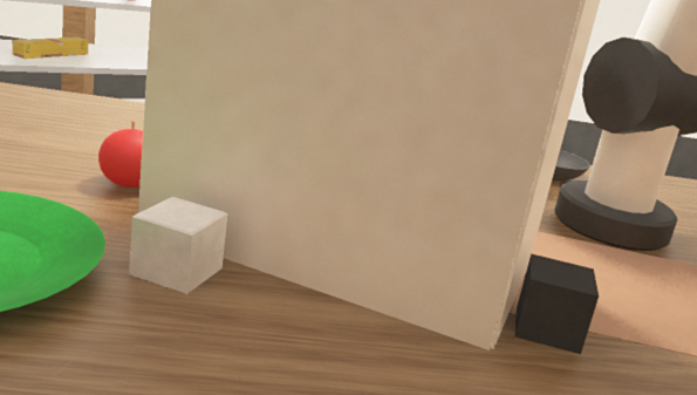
between the surface at (177, 373) and the block at pixel (177, 244) which is further from camera
The block at pixel (177, 244)
Tell me the distance from the viewpoint to the surface at (69, 246).
53.7 cm
Which is farther from the spot the photo was taken from, the surface at (421, 281) or the surface at (107, 162)?
The surface at (107, 162)
how about the surface at (225, 46), is it farther than 37 cm from the camera
True or false?
True
Need depth of the surface at (514, 250) from the camera.
48.2 cm
Tell me the distance between the surface at (419, 389) and the block at pixel (177, 244).
20.3 cm
